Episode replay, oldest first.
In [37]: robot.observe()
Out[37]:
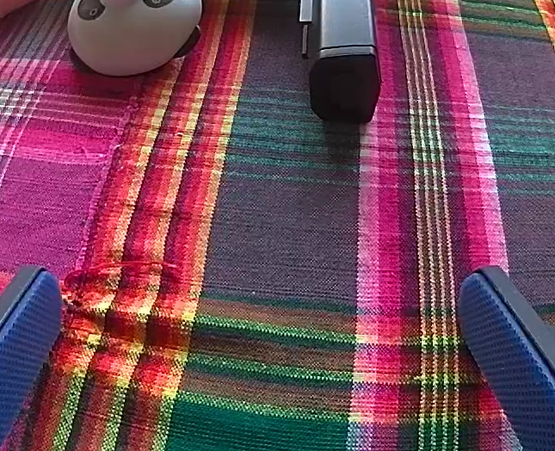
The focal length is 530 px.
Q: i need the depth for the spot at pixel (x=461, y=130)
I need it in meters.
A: 0.15 meters
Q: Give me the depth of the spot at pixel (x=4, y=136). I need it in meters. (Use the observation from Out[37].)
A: 0.14 meters
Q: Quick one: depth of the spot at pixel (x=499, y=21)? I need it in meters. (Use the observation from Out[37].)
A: 0.18 meters
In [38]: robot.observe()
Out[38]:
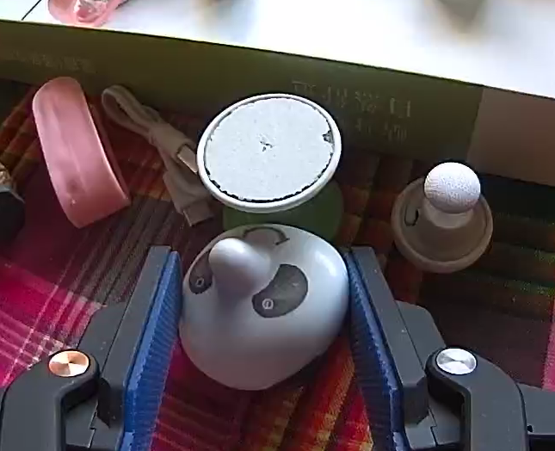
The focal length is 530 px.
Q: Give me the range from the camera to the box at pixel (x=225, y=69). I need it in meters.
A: 0.14 meters
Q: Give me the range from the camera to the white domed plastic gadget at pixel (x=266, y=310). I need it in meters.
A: 0.11 meters
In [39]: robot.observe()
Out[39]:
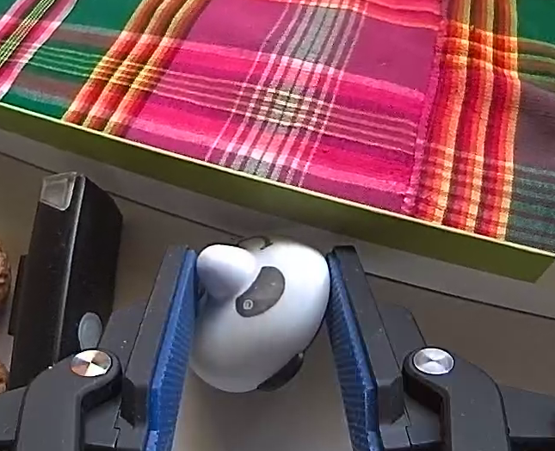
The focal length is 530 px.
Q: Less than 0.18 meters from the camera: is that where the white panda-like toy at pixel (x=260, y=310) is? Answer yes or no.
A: yes
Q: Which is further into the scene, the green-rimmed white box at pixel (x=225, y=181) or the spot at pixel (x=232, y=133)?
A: the spot at pixel (x=232, y=133)
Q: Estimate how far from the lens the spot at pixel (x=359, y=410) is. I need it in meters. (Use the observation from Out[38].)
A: 0.12 meters
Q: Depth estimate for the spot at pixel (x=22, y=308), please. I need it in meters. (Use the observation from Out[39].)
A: 0.12 meters
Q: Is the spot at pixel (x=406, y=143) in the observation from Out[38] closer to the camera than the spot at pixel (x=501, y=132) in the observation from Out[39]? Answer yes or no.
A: yes
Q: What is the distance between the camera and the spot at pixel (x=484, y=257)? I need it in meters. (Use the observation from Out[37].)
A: 0.13 meters
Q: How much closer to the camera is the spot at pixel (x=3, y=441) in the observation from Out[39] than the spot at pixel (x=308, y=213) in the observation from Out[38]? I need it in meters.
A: 0.06 meters
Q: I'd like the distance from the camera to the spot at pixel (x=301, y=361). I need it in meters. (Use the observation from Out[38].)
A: 0.11 meters
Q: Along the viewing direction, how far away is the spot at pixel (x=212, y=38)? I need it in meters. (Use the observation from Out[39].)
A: 0.19 meters
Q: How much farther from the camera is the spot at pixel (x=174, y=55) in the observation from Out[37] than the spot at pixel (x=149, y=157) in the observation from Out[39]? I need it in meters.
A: 0.03 meters
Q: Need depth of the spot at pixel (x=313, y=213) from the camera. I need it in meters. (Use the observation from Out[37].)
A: 0.13 meters
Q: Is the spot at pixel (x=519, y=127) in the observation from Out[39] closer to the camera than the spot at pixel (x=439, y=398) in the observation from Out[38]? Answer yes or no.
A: no
